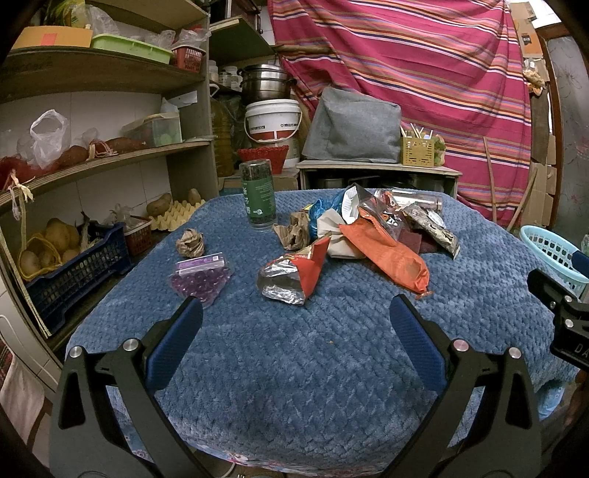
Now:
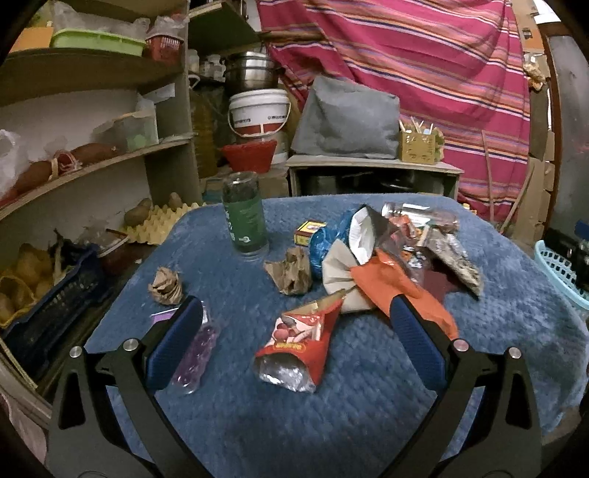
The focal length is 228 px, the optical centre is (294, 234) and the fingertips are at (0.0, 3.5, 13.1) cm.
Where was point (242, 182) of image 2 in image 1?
[257, 164]
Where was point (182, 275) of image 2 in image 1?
[203, 238]
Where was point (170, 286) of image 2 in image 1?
[195, 241]
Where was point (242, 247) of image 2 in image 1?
[255, 219]
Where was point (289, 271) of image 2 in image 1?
[292, 231]
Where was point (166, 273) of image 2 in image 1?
[192, 232]
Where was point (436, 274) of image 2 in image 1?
[412, 234]
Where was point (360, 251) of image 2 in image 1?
[350, 219]
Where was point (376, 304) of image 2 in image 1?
[360, 250]
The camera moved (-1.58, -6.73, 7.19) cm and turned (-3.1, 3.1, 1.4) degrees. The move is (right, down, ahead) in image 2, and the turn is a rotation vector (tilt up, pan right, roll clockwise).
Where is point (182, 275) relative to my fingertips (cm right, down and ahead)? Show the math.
Same point in image 1: (203, 238)
Lens distortion: too large to triangulate
Depth ≈ 30.6 cm
Right of the camera ≈ -16.7 cm
Down from the camera ≈ 6.2 cm
Offset = (right, down, depth) − fingertips = (-16.7, 6.2, 30.6) − (0.0, 3.5, 13.1) = (-16.7, 2.7, 17.5) cm
Between the fingers? no
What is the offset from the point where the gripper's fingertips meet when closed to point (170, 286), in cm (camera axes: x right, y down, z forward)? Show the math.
Same point in image 1: (195, 241)
Lens distortion: too large to triangulate
Depth ≈ 25.0 cm
Right of the camera ≈ -15.5 cm
Down from the camera ≈ 6.6 cm
Offset = (right, down, depth) − fingertips = (-15.5, 6.6, 25.0) − (0.0, 3.5, 13.1) = (-15.5, 3.1, 11.9) cm
Between the fingers? no
